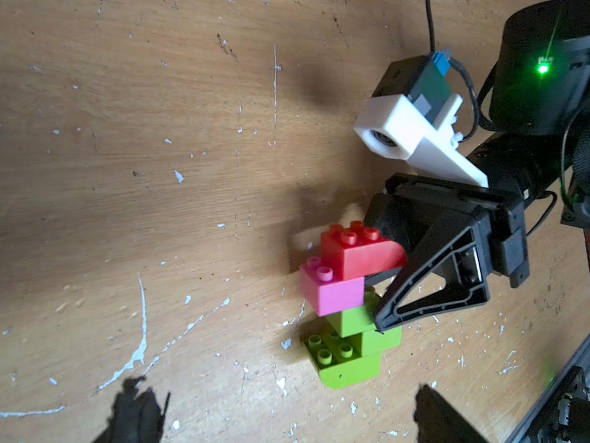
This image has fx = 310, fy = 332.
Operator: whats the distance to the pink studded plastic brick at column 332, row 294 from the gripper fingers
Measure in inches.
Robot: About 4.3 in from the pink studded plastic brick at column 332, row 294.
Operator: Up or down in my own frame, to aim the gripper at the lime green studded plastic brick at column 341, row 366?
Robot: For pointing at the lime green studded plastic brick at column 341, row 366, the required vertical shift in the gripper's frame is down.
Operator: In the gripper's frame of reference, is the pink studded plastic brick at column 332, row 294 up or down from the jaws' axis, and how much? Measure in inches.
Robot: The gripper's vertical error to the pink studded plastic brick at column 332, row 294, expressed in its own frame, is 1.5 in down.
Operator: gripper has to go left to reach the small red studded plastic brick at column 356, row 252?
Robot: No.
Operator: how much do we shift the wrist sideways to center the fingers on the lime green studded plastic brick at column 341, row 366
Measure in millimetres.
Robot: Best guess: 41 mm right.
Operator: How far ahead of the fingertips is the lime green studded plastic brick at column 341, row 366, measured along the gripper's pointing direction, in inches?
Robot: That'd be 3.6 in.
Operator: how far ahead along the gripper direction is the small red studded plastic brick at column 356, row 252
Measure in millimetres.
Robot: The small red studded plastic brick at column 356, row 252: 110 mm.
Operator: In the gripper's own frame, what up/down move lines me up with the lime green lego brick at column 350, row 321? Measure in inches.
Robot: The up/down move of the end effector in its own frame that lines it up with the lime green lego brick at column 350, row 321 is 2.3 in down.
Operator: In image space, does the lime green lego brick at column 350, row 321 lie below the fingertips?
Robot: No.
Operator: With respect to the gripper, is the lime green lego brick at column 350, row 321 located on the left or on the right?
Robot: Right, as far as I can tell.
